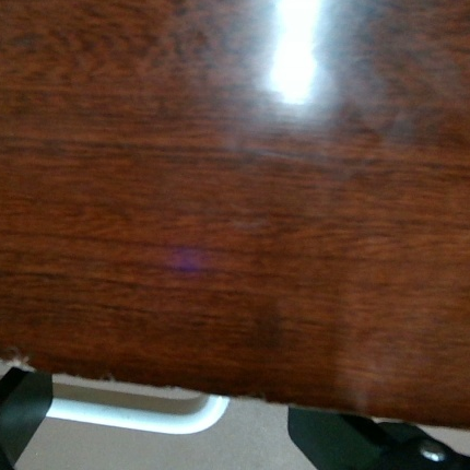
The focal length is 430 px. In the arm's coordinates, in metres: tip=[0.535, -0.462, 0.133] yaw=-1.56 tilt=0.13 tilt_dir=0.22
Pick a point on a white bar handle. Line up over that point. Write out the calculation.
White bar handle: pixel (121, 414)
Where the gripper would land: (175, 372)
Gap right in the image ≈ -0.019 m
Gap up in the image ≈ -0.011 m
Image right, in the arm's axes = (cos(yaw), sin(yaw)) = (cos(-1.56), sin(-1.56)) = (0.011, -1.000)
Image up, in the arm's axes = (-sin(yaw), cos(yaw)) = (1.000, 0.011)
Move = gap right · image right + gap up · image up = -0.019 · (0.011, -1.000) + (-0.011) · (1.000, 0.011) = (-0.011, 0.019) m
New position = tip + move = (0.535, -0.462) + (-0.011, 0.019) = (0.524, -0.443) m
Distance to move = √((-0.011)² + 0.019²) = 0.022 m
Lined up before the move (within 0.02 m)? 0.022 ≥ 0.02, so no
